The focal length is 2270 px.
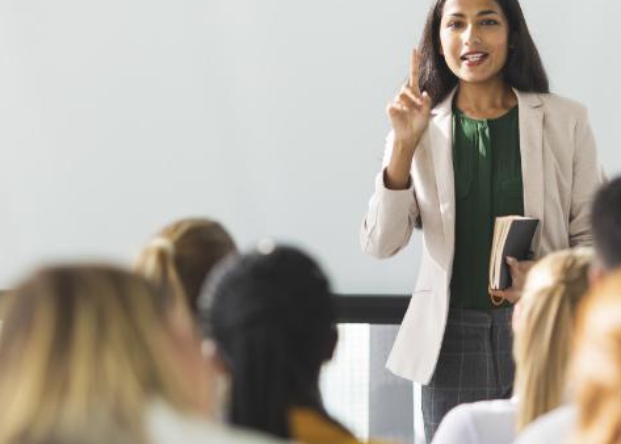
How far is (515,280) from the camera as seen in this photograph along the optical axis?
5.17m

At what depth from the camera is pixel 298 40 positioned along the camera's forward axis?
7.25 m

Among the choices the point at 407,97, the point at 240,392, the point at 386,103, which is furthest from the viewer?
the point at 386,103

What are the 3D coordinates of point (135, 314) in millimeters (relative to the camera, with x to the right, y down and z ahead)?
(-169, 90, 2195)

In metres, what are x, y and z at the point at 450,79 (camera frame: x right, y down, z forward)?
(0.35, -0.36, 5.70)

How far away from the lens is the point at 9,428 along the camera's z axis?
2068 mm

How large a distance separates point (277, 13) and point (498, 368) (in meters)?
2.14

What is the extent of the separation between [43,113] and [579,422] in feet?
16.0

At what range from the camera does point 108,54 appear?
7301 mm

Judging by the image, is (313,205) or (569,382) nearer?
(569,382)

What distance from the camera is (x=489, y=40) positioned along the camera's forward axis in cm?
547

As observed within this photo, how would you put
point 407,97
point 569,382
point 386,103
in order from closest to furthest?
point 569,382 < point 407,97 < point 386,103

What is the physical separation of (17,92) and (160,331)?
5.14m

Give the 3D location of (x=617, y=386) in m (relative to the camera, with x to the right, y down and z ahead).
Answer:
(0.33, 0.18, 2.47)

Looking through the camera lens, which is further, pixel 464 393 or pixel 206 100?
pixel 206 100

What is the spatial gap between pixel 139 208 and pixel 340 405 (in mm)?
984

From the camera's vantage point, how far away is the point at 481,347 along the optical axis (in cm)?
545

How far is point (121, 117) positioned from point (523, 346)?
3.93 meters

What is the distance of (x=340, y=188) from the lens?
725 centimetres

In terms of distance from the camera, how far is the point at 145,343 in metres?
2.17

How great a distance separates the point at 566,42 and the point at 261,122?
100 centimetres

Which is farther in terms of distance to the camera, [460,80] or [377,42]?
[377,42]

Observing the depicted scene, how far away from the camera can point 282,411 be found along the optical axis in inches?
115
